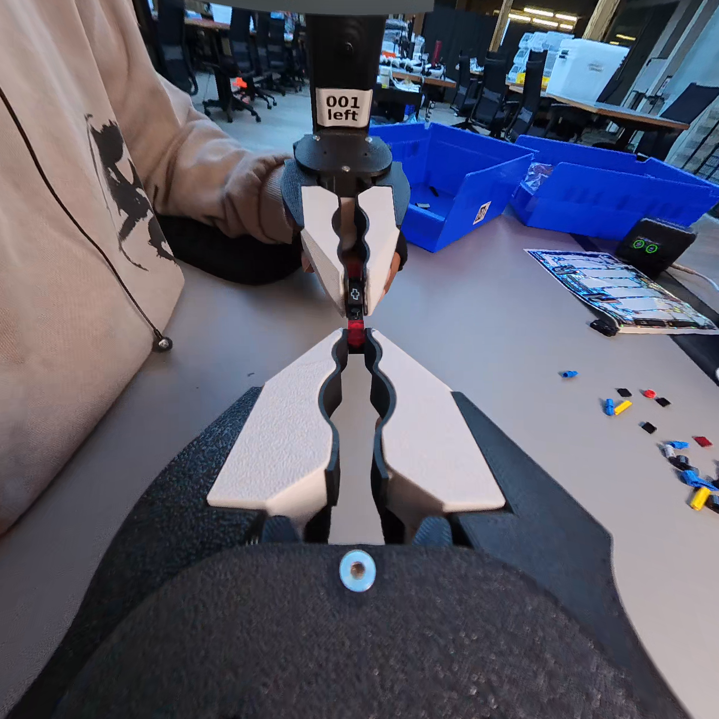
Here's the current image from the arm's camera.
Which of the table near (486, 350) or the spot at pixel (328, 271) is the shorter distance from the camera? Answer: the spot at pixel (328, 271)
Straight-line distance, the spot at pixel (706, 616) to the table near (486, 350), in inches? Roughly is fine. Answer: 8 in
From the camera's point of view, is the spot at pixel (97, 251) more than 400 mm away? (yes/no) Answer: no
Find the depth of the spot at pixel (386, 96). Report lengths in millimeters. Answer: 2126 mm
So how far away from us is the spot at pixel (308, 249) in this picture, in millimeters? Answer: 192 mm
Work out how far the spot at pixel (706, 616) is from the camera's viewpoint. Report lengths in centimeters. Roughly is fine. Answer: 16 cm
